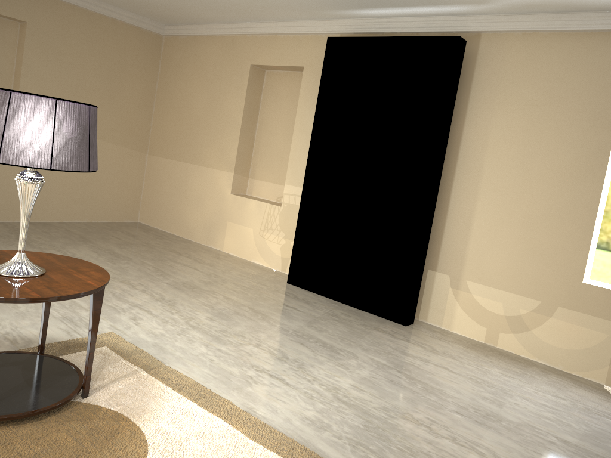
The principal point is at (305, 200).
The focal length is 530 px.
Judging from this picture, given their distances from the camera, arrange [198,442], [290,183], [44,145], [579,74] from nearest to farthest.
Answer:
[44,145]
[198,442]
[579,74]
[290,183]

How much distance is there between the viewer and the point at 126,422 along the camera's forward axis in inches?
79.7

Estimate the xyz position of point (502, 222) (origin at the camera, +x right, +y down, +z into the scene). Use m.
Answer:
(1.41, 0.16, 3.79)

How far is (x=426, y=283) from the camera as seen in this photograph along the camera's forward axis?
13.5ft

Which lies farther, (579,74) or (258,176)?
(258,176)

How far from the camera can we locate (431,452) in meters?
2.20

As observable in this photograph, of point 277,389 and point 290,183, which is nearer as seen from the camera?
point 277,389

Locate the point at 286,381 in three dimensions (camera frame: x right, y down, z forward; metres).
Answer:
(-0.09, 0.91, 2.65)

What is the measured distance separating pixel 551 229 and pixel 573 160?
19.2 inches

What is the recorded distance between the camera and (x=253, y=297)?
4.02 m

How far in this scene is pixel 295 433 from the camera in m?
2.17

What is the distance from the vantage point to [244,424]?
2.15m

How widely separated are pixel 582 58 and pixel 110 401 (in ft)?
11.3

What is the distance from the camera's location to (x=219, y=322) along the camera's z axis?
3344 mm

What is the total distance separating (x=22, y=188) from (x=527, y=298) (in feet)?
10.5

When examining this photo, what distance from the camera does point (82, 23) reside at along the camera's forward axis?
17.9 ft

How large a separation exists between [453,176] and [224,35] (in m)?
2.98

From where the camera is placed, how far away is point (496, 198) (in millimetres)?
3819

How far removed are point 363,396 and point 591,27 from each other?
275 centimetres

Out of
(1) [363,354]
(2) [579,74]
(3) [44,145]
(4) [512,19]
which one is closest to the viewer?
(3) [44,145]

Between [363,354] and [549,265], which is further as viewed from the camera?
[549,265]

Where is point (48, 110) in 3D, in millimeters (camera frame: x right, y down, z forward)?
(-894, -314, 1838)

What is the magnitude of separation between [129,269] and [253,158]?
74.8 inches
